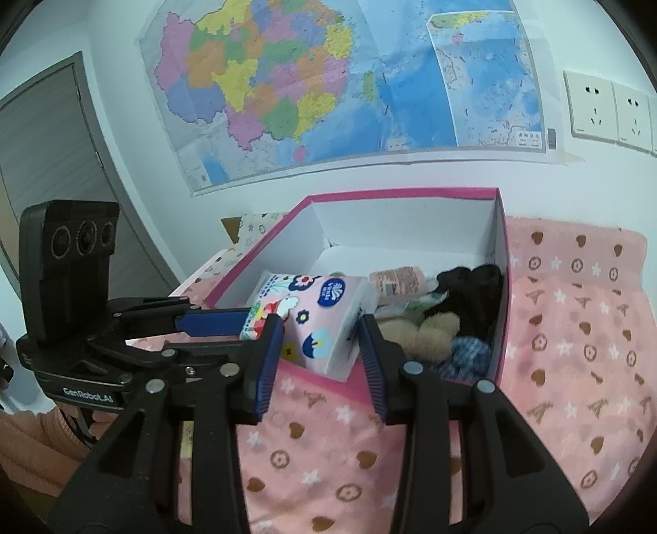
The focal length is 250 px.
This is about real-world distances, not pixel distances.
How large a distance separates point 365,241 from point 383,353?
0.332 meters

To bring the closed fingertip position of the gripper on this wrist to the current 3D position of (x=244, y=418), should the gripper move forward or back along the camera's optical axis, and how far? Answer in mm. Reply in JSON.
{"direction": "back", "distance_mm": 65}

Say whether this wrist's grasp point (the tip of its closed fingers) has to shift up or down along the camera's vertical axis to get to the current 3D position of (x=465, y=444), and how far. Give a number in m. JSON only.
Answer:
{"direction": "down", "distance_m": 0.021}

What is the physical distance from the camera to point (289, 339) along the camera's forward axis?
123mm

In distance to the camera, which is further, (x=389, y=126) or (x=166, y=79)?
(x=166, y=79)

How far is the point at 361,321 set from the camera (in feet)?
0.368

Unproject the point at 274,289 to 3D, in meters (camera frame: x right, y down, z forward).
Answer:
(-0.026, 0.019, 0.148)

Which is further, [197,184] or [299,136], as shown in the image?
[197,184]

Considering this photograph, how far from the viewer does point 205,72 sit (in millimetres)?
417

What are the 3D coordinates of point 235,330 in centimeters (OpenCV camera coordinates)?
(-5.6, 4.9, 15.8)

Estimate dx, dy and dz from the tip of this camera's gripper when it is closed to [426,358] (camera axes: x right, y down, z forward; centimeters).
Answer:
(7.7, 3.7, 3.3)

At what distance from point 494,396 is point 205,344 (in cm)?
12.3

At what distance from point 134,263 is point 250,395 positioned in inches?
61.62

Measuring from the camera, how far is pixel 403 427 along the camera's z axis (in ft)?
0.599

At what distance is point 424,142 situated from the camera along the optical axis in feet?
1.002

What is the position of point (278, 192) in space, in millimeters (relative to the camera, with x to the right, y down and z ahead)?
(-88, -142, 536)

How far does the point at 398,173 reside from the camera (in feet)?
1.187

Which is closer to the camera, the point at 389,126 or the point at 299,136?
the point at 389,126

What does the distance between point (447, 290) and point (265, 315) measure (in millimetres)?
176

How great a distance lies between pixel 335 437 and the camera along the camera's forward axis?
196 millimetres

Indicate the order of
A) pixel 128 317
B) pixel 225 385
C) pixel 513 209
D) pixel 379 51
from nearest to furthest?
pixel 225 385
pixel 128 317
pixel 379 51
pixel 513 209

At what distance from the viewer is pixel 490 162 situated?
267mm

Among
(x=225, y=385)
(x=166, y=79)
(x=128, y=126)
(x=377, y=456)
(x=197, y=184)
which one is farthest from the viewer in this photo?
(x=128, y=126)

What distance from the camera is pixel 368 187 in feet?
1.339

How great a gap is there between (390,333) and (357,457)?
0.399 feet

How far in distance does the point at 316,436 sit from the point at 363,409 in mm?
53

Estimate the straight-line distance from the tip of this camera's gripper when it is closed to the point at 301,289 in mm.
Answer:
23
